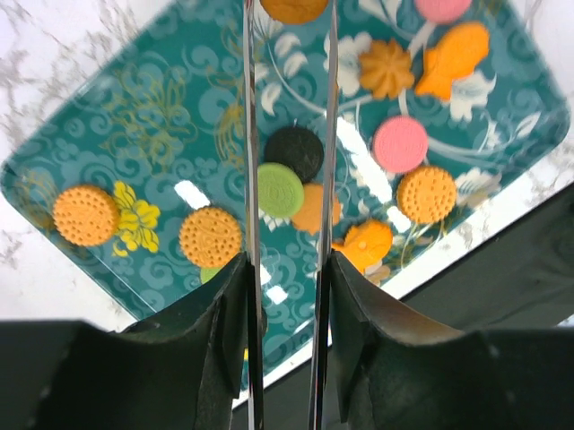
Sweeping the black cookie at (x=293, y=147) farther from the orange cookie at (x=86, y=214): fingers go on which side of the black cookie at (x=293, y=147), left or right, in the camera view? left
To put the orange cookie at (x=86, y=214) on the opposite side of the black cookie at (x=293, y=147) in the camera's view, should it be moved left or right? right
